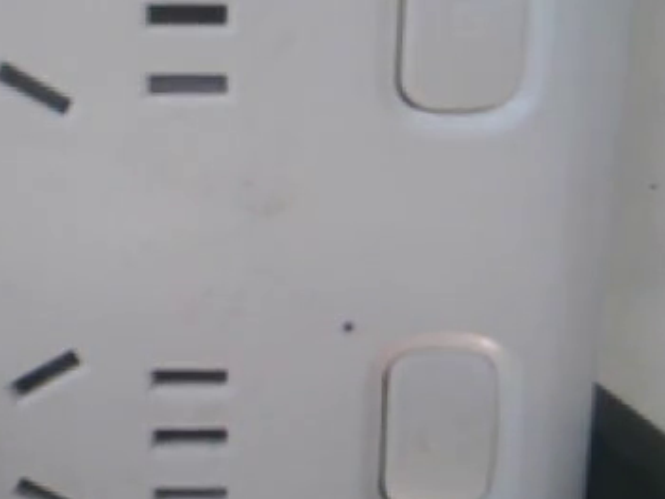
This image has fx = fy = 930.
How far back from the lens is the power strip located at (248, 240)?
Depth: 7.2 centimeters.
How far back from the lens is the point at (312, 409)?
Depth: 7.8 centimeters.
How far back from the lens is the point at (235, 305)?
Depth: 7.4 centimeters.
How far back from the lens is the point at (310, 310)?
Depth: 7.4 centimeters.
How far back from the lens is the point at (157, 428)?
Depth: 7.7 centimeters.
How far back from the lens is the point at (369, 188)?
Depth: 7.2 centimeters.
